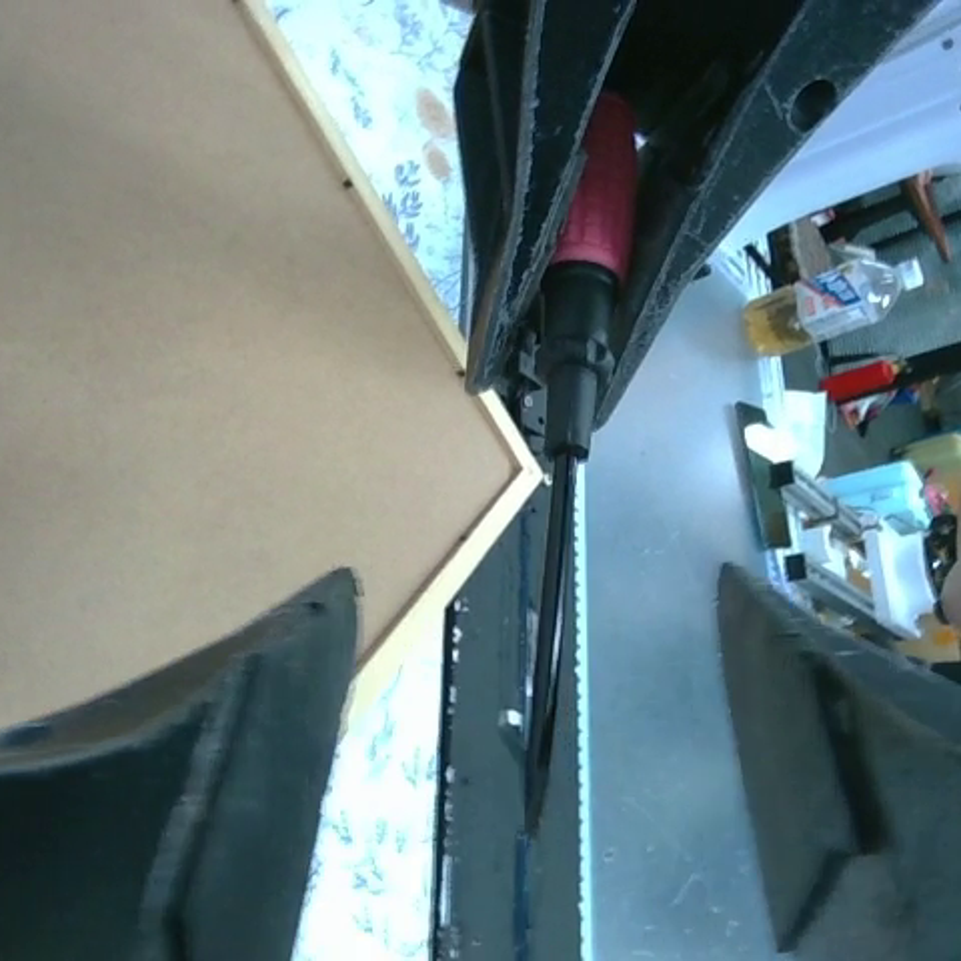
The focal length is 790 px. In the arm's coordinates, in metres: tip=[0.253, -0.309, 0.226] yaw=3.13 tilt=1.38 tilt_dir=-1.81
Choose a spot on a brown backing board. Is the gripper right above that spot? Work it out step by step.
Brown backing board: at (183, 401)
Where the gripper would land: (86, 693)
Offset right in the image ≈ 0.014 m
Offset up in the image ≈ 0.124 m
Image right, in the arm's axes = (cos(yaw), sin(yaw)) = (cos(3.13), sin(3.13)) = (-1.000, 0.012)
Image up, in the arm's axes = (-sin(yaw), cos(yaw)) = (-0.012, -1.000)
Move = offset right × image right + offset up × image up = 0.014 × (-1.000, 0.012) + 0.124 × (-0.012, -1.000) = (-0.015, -0.124) m
New position = tip + move = (0.253, -0.309) + (-0.015, -0.124) = (0.238, -0.433) m
Length of the move = √((-0.015)² + (-0.124)²) = 0.125 m
Lined up (within 0.02 m)? 0.125 ≥ 0.02, so no
